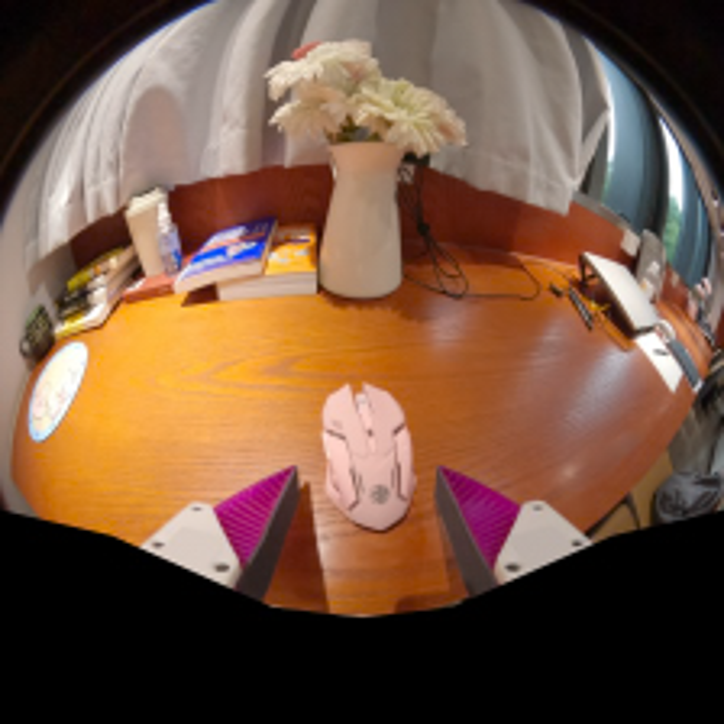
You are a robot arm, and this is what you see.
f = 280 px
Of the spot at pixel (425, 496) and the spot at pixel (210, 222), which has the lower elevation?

spot at pixel (425, 496)

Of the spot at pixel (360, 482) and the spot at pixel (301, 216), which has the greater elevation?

spot at pixel (301, 216)

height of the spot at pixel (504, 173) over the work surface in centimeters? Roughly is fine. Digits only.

21

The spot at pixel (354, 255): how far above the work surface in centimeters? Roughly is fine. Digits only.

6

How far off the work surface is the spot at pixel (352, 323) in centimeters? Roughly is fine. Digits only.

0

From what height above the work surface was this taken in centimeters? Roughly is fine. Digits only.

22

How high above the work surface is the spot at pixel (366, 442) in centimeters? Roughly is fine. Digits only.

4

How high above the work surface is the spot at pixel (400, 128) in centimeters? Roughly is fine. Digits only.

23

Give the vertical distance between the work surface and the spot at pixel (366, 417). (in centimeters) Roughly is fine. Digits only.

4

